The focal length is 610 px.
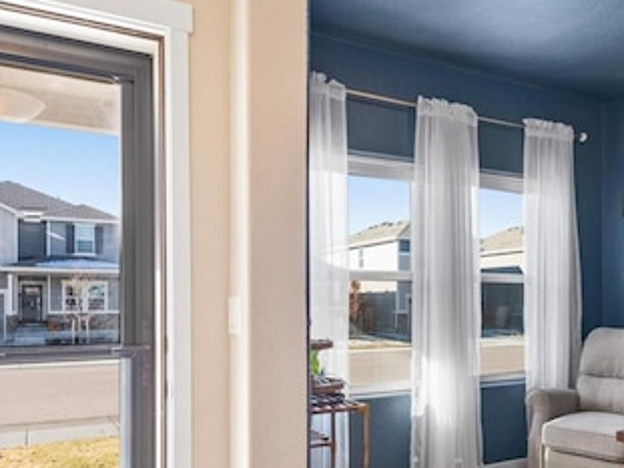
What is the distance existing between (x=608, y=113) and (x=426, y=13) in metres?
2.15

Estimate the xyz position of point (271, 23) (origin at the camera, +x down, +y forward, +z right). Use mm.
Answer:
(-637, 1976, -112)

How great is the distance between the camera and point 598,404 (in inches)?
151

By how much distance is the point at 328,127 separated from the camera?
3612mm

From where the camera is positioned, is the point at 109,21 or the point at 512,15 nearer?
the point at 109,21

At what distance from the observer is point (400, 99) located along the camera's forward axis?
3.94 meters

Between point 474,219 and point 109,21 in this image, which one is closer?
point 109,21

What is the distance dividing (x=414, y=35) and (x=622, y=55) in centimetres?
138

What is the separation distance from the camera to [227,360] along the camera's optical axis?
1998 mm

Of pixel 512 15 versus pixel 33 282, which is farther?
pixel 512 15

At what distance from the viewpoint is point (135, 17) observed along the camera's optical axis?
197cm

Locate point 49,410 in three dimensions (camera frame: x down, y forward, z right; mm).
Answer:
(577, 2004, -838)

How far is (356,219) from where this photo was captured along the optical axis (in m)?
3.81

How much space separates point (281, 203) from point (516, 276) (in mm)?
2848

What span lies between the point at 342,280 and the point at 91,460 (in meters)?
1.80

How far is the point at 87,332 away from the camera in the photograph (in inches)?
80.2

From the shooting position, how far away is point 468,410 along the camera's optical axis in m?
3.76

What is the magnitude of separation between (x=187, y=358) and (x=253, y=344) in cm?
24

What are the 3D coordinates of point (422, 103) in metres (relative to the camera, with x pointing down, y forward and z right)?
(-0.82, 3.93, 0.72)

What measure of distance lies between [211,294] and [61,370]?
0.53m

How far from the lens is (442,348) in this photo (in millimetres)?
3757
